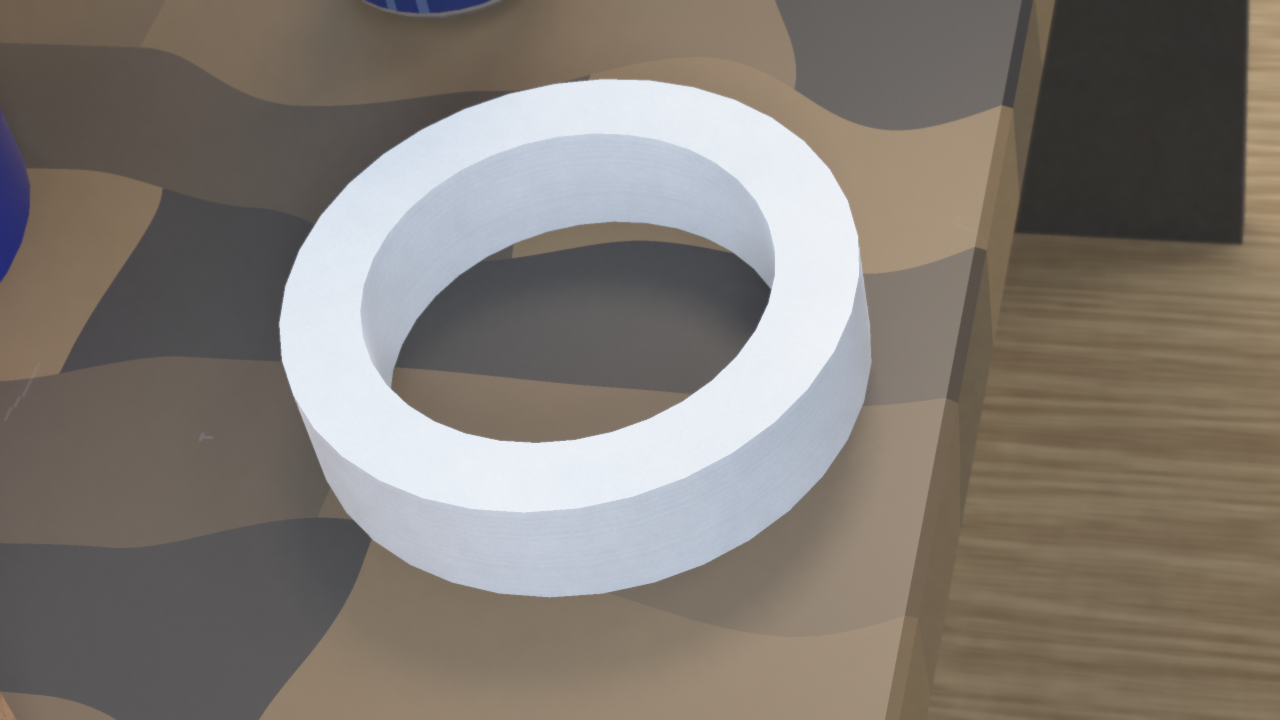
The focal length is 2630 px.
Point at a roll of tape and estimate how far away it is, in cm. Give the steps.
Location: (627, 477)
Edges: (307, 429), (858, 245)
Apparent size = sqrt((858 - 307)^2 + (429 - 245)^2) = 581 px
Real size ≈ 10.3 cm
Depth = focal length * real size / apparent size = 2630 * 10.3 / 581 = 46.6 cm
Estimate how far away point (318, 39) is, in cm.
56.8
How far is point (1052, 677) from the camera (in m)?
1.231
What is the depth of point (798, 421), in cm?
45.1
